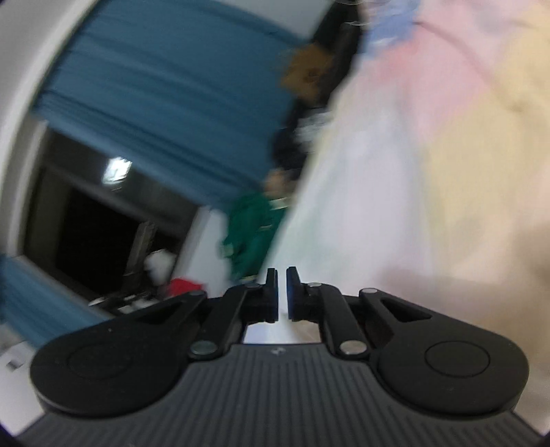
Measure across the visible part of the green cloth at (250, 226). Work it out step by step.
Real size ≈ 44.2 cm
Edge pixels: (231, 272), (264, 195)
Size in the image = √((264 - 231)² + (272 - 195)²) = 84 px
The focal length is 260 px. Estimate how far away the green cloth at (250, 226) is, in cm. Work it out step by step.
Depth = focal length · real size / size in the image = 260 · 44.2 / 84 = 136.8 cm
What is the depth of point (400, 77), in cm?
28.9
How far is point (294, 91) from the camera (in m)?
1.415
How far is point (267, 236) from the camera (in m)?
1.175
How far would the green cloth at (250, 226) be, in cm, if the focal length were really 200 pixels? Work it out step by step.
Depth = focal length · real size / size in the image = 200 · 44.2 / 84 = 105.2 cm
